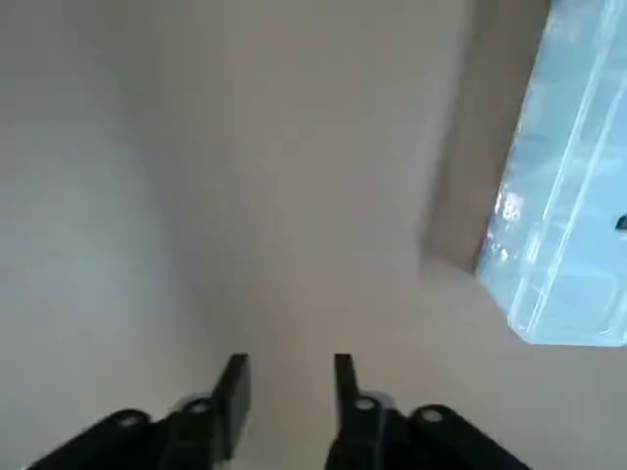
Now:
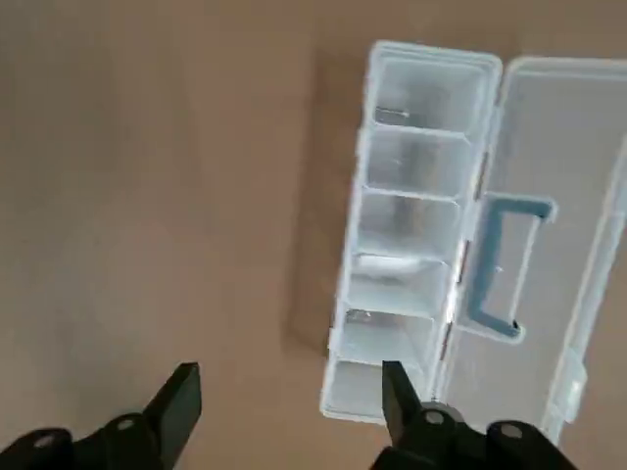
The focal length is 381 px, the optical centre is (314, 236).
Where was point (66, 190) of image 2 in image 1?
[176, 89]
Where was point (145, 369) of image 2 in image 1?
[270, 298]
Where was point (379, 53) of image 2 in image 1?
out of view
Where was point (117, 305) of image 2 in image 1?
[239, 229]
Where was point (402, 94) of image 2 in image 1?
out of view
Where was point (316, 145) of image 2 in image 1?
[492, 21]
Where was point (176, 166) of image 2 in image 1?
[318, 53]
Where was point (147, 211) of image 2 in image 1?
[279, 113]
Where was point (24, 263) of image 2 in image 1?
[125, 185]
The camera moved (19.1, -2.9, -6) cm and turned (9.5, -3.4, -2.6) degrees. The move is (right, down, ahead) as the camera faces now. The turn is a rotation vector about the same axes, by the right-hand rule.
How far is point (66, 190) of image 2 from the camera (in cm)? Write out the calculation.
Same point in image 1: (176, 89)
Lens distortion: small
With the camera's turn undone = (176, 89) rotated by (-9.5, 3.4, 2.6) degrees = (212, 155)
Shift in x = 212 − 66 = 146 px
Pixels from centre = 212 − 314 = -102 px
Depth = (focal length × move right − pixels from centre × move ahead) ÷ shift = (381 × 19.1 − (-102) × (-6)) ÷ 146 = (7277.1 − 612) ÷ 146 = 6665.1 ÷ 146 = 45.7 cm
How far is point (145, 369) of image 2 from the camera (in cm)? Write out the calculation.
Same point in image 1: (270, 298)
Lens distortion: small
With the camera's turn undone = (270, 298) rotated by (-9.5, 3.4, 2.6) degrees = (287, 363)
Shift in x = 287 − 145 = 142 px
Pixels from centre = 287 − 314 = -27 px
Depth = (focal length × move right − pixels from centre × move ahead) ÷ shift = (381 × 19.1 − (-27) × (-6)) ÷ 142 = (7277.1 − 162) ÷ 142 = 7115.1 ÷ 142 = 50.1 cm
